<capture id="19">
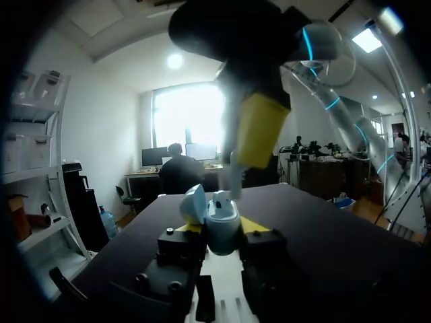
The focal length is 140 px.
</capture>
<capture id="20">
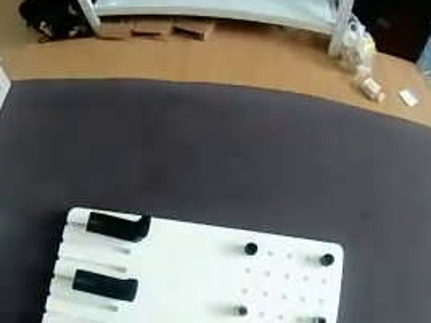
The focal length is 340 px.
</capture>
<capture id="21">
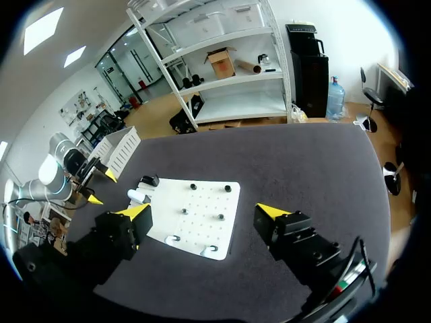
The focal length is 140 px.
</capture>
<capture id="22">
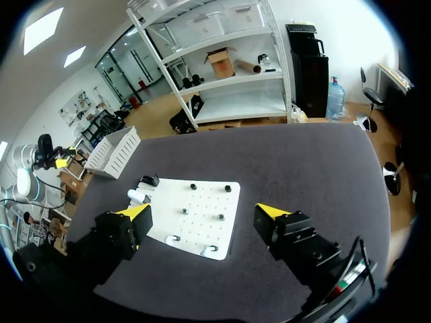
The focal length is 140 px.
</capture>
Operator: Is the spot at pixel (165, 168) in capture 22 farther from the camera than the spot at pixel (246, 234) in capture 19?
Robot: Yep.
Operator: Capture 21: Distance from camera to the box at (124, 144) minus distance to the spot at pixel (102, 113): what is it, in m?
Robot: -1.954 m.
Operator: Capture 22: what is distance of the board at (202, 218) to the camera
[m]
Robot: 0.263 m.
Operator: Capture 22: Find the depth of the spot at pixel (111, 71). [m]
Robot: 3.015 m.
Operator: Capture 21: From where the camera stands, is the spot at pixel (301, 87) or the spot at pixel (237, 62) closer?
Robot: The spot at pixel (301, 87).
